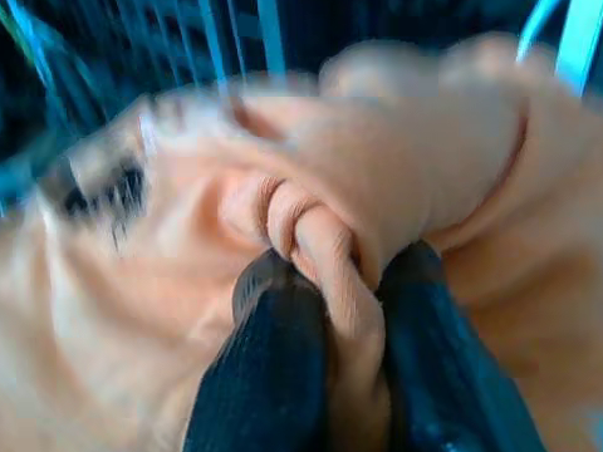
Would the point at (199, 342) be more than 27 centimeters from the camera in this shot?
no
Would the point at (307, 172) be more than 13 centimeters from the camera in this shot?
no
Would the point at (385, 259) be more than 5 centimeters from the camera in this shot?
yes
Would the point at (420, 367) be more than 4.2 centimeters from the camera in this shot?
yes
Would the point at (421, 232) be more than 4 centimeters from the camera in this shot?
yes
Would the point at (171, 185) be more than 26 centimeters from the camera in this shot?
no
what is distance between the point at (385, 259) and the point at (421, 232)
[centimetres]
approx. 1.3 centimeters
What depth does the camera see the point at (575, 265) at (centimetres)?
approx. 10.4 centimeters
